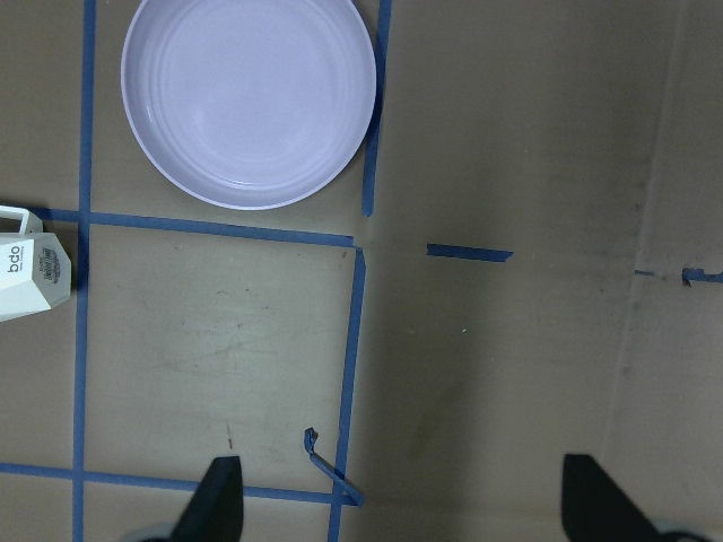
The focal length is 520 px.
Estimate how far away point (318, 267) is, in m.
0.457
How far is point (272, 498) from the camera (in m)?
0.488
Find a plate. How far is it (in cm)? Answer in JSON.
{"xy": [250, 93], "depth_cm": 42.9}
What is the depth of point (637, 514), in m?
0.115
